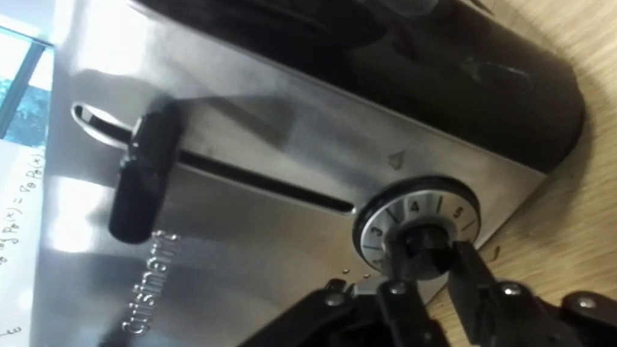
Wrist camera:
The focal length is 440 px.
Which way should the black stub @ (151, 152) be pushed to move it toward the middle of the photo, right or left?
right
For someone standing behind the camera and looking the same way, is the black stub @ (151, 152) to their left or right?
left
